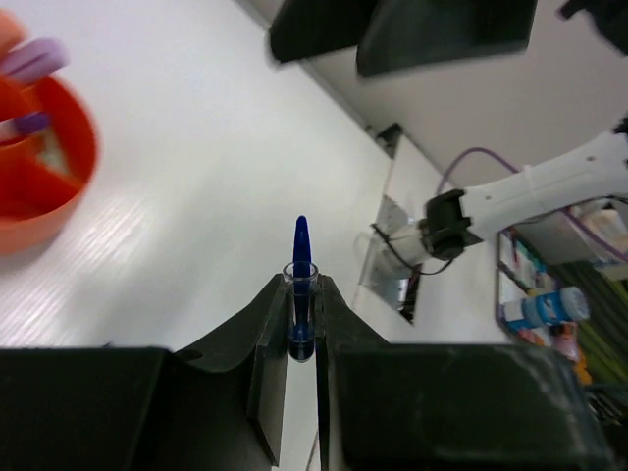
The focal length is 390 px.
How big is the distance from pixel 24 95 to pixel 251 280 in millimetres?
286

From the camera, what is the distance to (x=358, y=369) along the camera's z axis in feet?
0.112

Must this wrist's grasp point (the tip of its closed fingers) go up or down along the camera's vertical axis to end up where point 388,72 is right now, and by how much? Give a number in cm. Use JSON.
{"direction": "up", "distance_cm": 7.3}

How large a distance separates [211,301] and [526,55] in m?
0.660

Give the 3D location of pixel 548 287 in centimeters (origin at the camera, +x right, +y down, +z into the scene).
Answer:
(60.6, 13.7, 100.4)

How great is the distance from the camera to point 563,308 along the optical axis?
73.1 centimetres

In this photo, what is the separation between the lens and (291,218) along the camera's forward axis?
0.554m

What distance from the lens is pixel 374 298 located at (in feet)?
1.972

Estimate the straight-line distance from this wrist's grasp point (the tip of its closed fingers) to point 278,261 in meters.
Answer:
0.365

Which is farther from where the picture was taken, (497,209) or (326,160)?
(326,160)

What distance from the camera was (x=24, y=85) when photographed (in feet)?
0.953

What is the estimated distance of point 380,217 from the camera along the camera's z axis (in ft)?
2.251

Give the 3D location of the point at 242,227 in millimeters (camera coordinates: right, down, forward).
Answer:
(-96, -11, 494)

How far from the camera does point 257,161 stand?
54.9 centimetres

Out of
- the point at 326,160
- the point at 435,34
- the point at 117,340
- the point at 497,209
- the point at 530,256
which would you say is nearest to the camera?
the point at 435,34

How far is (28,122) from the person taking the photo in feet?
0.840

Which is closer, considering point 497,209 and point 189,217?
point 189,217

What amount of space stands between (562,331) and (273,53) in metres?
1.011

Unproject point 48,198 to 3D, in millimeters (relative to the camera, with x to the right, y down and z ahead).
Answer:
(-220, -30, 312)

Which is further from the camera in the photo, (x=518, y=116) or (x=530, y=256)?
(x=530, y=256)

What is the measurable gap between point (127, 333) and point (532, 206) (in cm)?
48.4

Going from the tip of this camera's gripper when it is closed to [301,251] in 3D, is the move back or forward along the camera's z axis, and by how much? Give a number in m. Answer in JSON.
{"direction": "back", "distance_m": 0.018}

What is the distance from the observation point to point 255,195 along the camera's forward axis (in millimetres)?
525

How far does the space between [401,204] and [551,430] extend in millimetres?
731

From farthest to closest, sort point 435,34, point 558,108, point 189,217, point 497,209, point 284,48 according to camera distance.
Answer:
point 558,108 > point 497,209 > point 189,217 > point 284,48 > point 435,34

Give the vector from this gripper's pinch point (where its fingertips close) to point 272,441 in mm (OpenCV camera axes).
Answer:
(-5, 35, -49)

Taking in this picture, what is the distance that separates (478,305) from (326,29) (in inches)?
29.24
